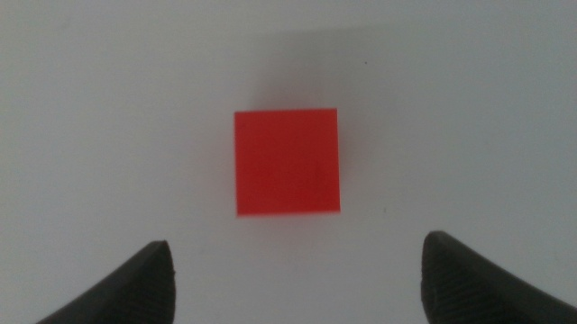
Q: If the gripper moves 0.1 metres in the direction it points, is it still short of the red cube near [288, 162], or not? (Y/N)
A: N
